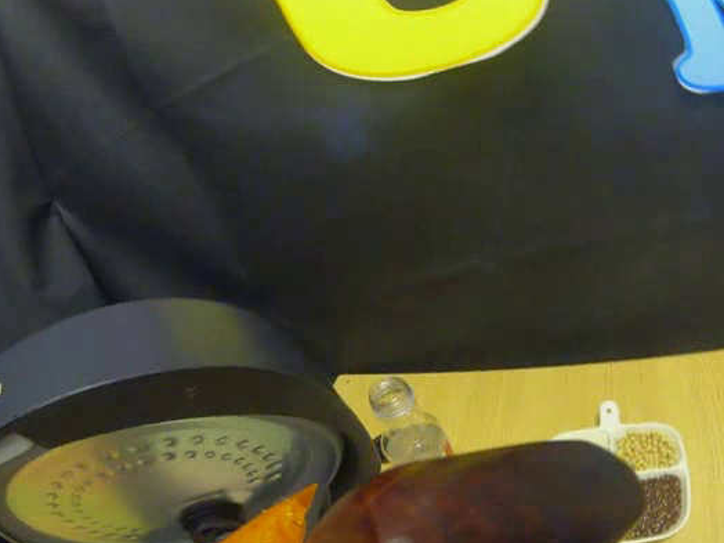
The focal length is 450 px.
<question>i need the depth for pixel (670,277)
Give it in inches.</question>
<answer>19.1 in</answer>
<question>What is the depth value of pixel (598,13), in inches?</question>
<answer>14.1 in</answer>
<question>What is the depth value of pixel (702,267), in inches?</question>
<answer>18.2 in</answer>
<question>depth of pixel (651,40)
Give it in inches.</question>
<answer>13.8 in</answer>
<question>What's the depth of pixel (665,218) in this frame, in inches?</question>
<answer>17.9 in</answer>
